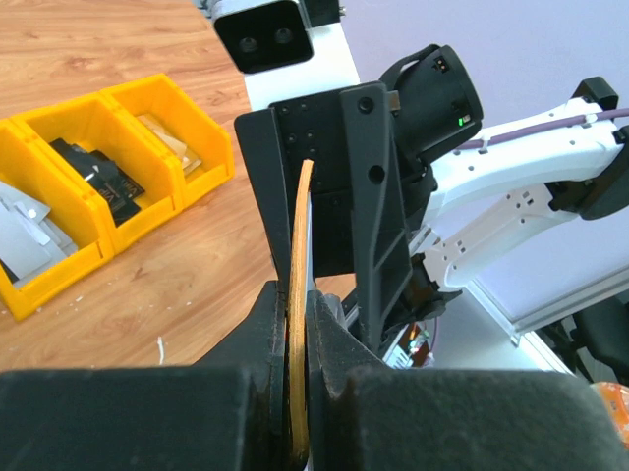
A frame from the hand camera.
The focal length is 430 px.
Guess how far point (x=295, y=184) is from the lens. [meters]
0.208 meters.
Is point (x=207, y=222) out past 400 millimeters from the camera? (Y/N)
Y.
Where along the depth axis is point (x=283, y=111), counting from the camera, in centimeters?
20.9 centimeters.
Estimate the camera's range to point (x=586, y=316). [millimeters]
2157 millimeters.
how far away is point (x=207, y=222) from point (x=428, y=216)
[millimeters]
357 millimeters.
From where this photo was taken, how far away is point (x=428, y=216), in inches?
14.5 inches.
